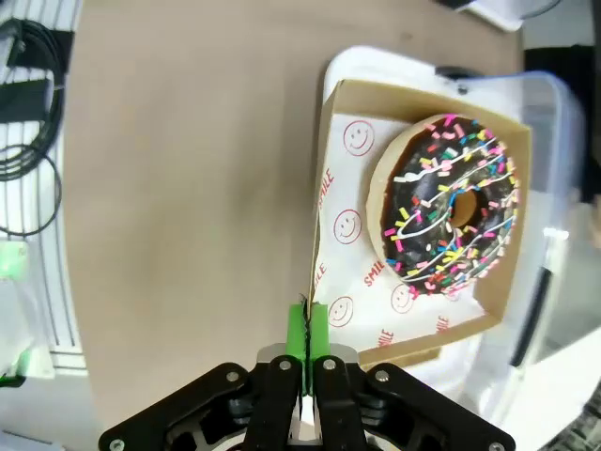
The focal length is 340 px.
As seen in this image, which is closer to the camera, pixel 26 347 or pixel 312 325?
pixel 312 325

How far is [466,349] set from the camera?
0.492 meters

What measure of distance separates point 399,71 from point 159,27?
0.246 metres

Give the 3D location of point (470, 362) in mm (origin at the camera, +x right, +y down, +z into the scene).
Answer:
(285, 218, 495)

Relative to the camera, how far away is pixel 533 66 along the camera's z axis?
0.414 m

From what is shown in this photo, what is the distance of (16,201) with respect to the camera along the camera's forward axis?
0.363 meters

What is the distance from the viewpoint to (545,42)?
1.374 feet

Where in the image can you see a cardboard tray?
(413, 342)

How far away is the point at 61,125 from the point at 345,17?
38.3 cm

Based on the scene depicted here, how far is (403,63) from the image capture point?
1.040ft

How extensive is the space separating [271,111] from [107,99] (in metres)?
0.161

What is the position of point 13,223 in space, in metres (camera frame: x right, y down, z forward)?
(-0.417, -0.014, 0.367)

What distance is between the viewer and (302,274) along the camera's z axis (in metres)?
0.369

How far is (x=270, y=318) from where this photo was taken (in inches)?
14.56

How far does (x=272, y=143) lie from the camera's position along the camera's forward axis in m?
0.324

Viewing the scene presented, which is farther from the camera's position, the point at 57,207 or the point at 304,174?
the point at 57,207

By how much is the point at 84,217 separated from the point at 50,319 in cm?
27.1
